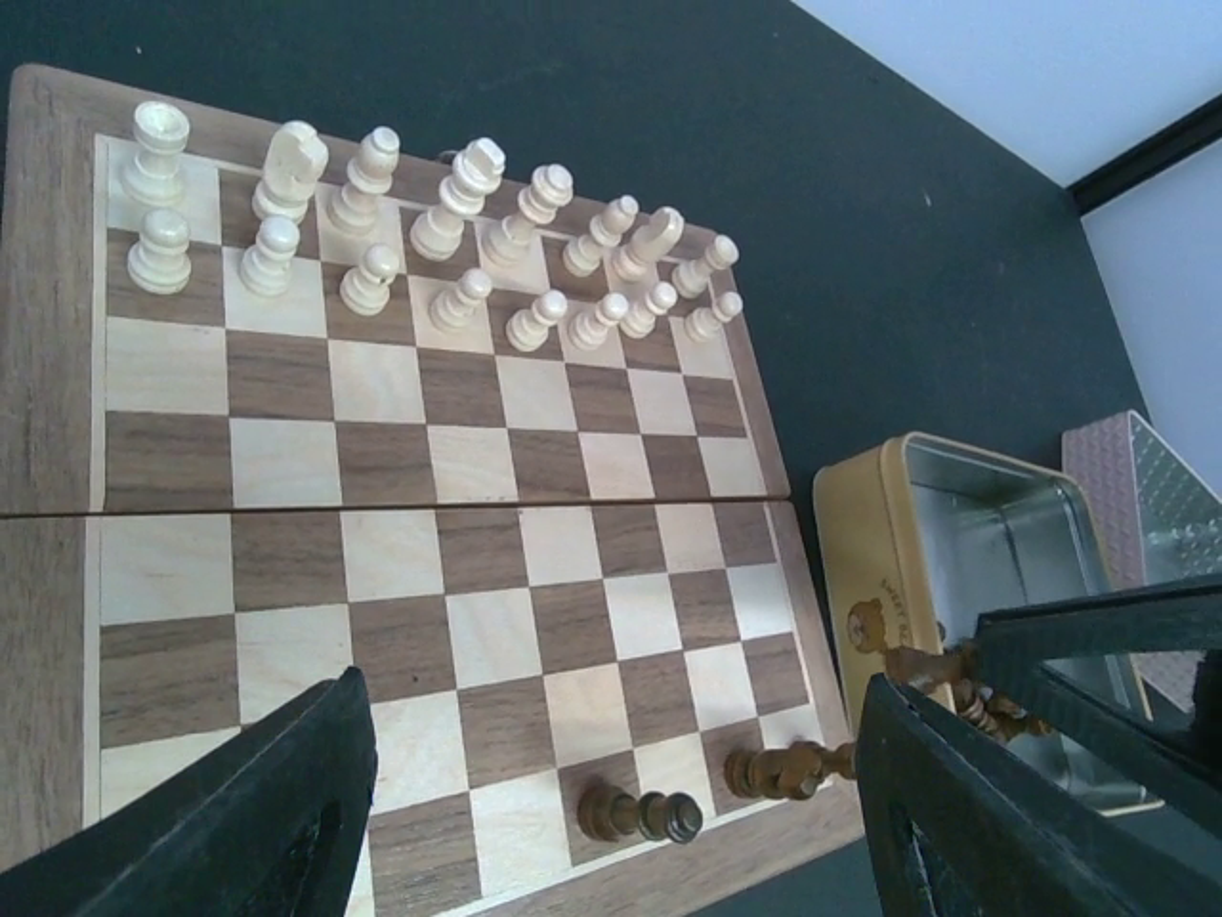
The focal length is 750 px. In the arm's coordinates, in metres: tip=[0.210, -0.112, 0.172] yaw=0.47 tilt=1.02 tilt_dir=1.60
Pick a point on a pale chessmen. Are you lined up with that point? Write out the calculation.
Pale chessmen: pixel (434, 237)
Where the gripper would land if lowered straight down: (325, 766)
Gap right in the picture ≈ 0.006 m
Gap up in the picture ≈ 0.180 m
Picture right, in the arm's axes = (cos(yaw), sin(yaw)) = (cos(0.47), sin(0.47)) = (0.892, 0.453)
Picture up, in the arm's axes = (-sin(yaw), cos(yaw)) = (-0.453, 0.892)
Move = gap right * picture right + gap up * picture up = 0.006 * (0.892, 0.453) + 0.180 * (-0.453, 0.892) = (-0.076, 0.163) m
Goal = tip + move = (0.210, -0.112) + (-0.076, 0.163) = (0.134, 0.051) m
Distance to move = sqrt((-0.076)^2 + 0.163^2) = 0.180 m
Lined up (within 0.02 m)? 0.180 >= 0.02, so no
